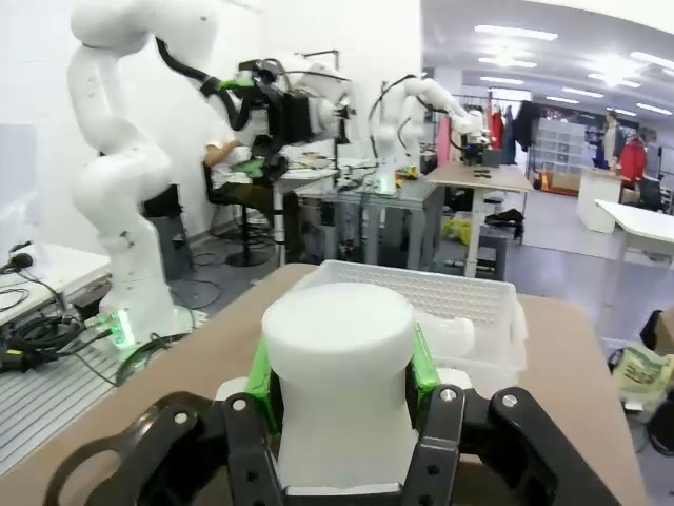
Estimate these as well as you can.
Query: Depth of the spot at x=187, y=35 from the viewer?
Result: 54.4 centimeters, roughly.
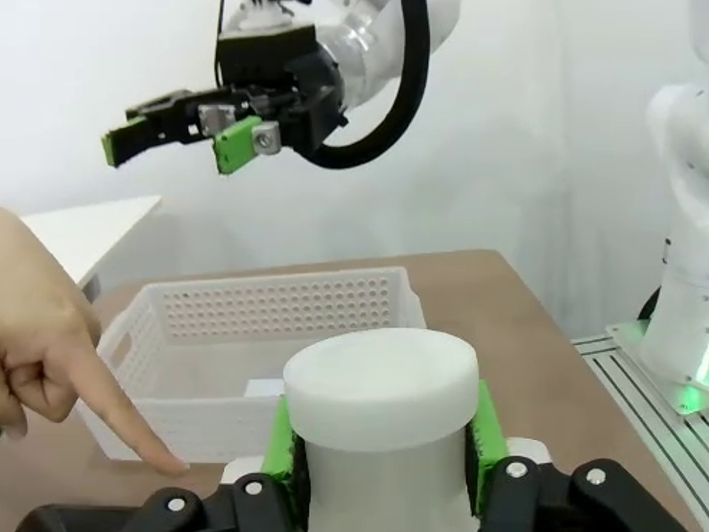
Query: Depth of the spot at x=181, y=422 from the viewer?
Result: 35.7 centimeters, roughly.
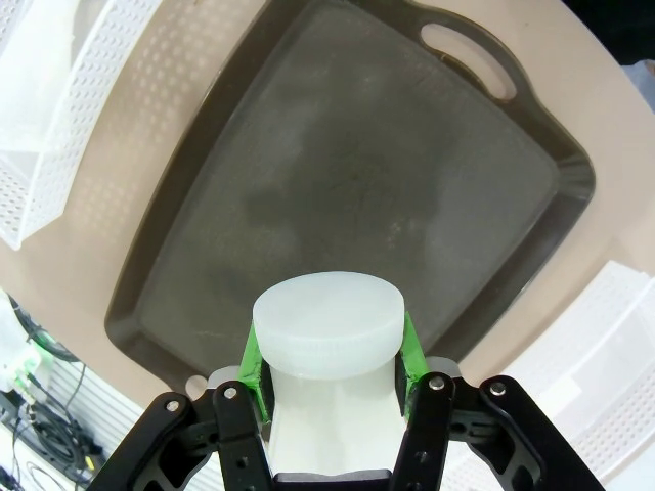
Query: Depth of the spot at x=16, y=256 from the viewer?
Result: 32.2 centimeters, roughly.
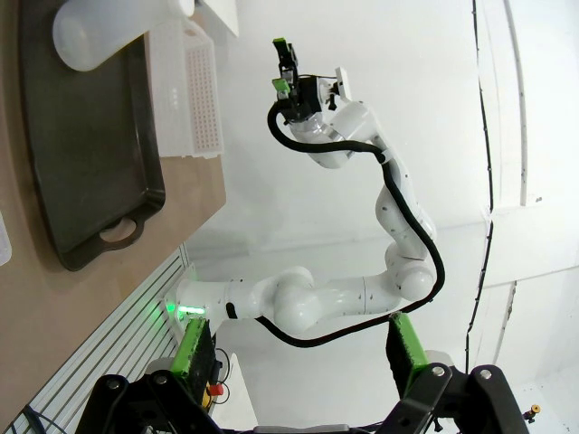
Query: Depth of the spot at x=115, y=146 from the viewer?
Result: 44.4 centimeters, roughly.
